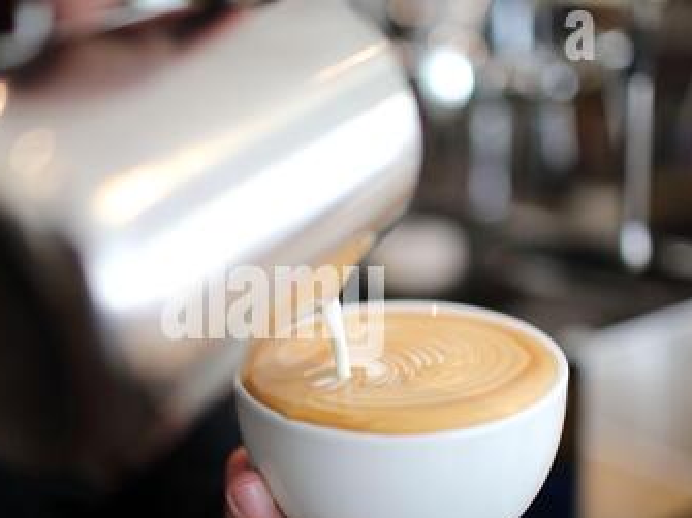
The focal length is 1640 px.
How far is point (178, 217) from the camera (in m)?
0.420
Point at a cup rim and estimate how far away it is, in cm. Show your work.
Position in the image: (441, 432)
Edges: (246, 403), (564, 358)
Span in the image = sqrt((564 - 246)**2 + (403 - 358)**2) = 321 px
Real span ~ 11.0 cm
Depth = focal length * real span / span in the image = 1640 * 11.0 / 321 = 56.2 cm
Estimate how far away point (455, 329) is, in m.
0.611
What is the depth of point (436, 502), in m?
0.537
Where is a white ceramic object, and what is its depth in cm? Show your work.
Position in the image: (410, 471)
Edges: (269, 483), (554, 455)
Span in the image = sqrt((554 - 269)**2 + (483 - 455)**2) = 286 px
Real span ~ 9.5 cm
Depth = focal length * real span / span in the image = 1640 * 9.5 / 286 = 54.5 cm
